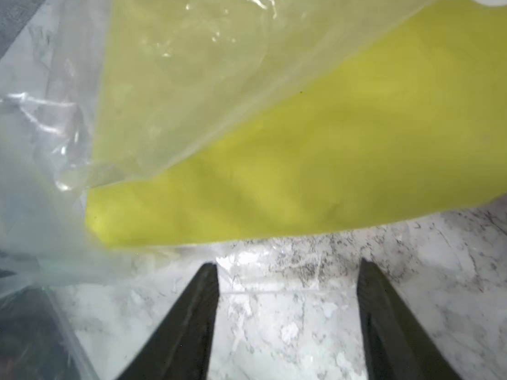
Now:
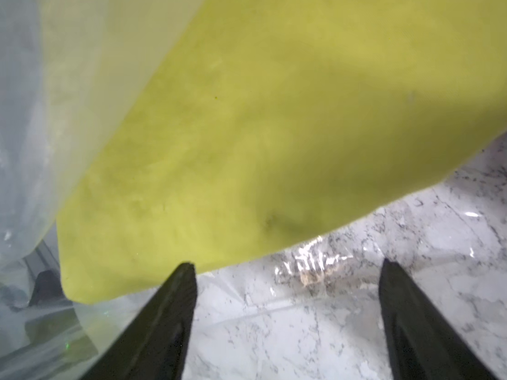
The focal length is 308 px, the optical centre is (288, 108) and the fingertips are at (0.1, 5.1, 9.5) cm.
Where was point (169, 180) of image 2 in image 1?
[239, 152]
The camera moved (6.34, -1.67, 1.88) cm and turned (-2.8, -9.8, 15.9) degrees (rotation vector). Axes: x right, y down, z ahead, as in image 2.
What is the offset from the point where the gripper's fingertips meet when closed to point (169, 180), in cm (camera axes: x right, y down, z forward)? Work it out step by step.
Same point in image 1: (239, 152)
Lens distortion: small
With the camera's turn undone = (239, 152) rotated by (2.8, 9.8, -15.9) degrees = (303, 141)
Parallax in x = 303 - 169 = 134 px
Pixels from centre = 303 - 288 = 15 px
Depth = (focal length × move right - pixels from centre × move ahead) / parallax = (308 × 6.34 - 15 × 1.88) / 134 = (1952.72 - 28.2) / 134 = 1924.52 / 134 = 14.4 cm
Right of the camera ≈ -5.5 cm
Down from the camera ≈ 3.1 cm
From the fingertips = (right, down, depth) - fingertips = (-5.5, 3.1, 14.4) - (0.1, 5.1, 9.5) = (-5.6, -2.0, 4.9) cm
If I closed now, would that point be between the fingertips? no
